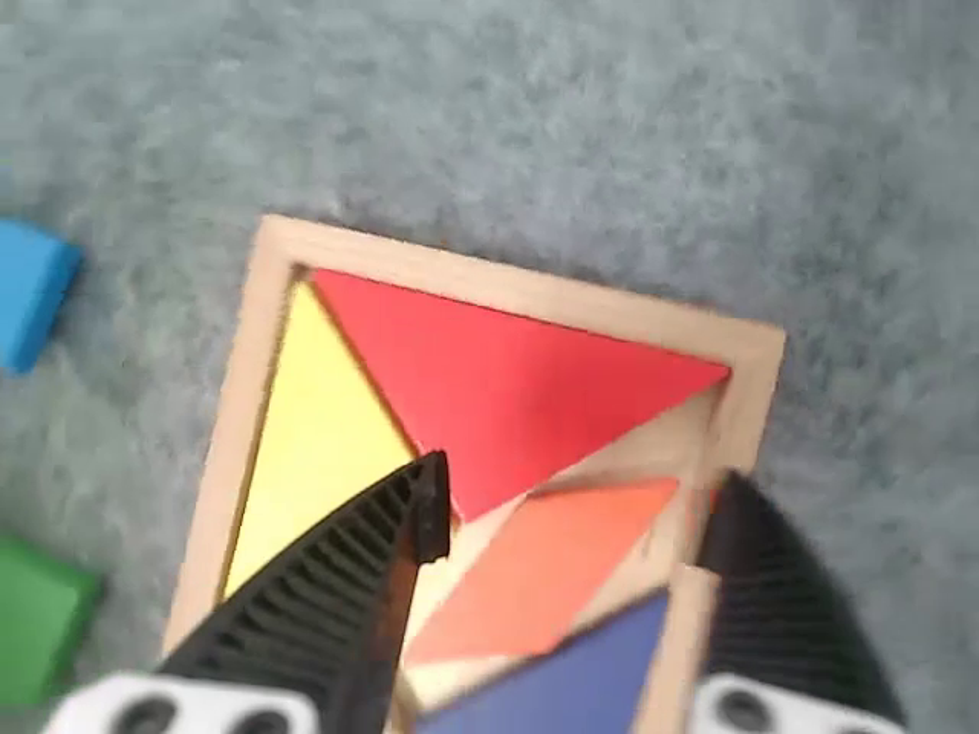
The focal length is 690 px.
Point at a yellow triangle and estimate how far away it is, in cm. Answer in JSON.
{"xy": [331, 436], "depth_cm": 15.9}
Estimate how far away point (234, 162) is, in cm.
16.8
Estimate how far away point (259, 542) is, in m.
0.16
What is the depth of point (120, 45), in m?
0.17
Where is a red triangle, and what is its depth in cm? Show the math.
Position in the image: (522, 396)
Endpoints: (474, 517), (522, 316)
Size in pixels = sqrt((522 - 474)^2 + (517 - 316)^2) = 207 px
Real size: about 4.7 cm
Depth = focal length * real size / size in pixels = 690 * 4.7 / 207 = 15.7 cm
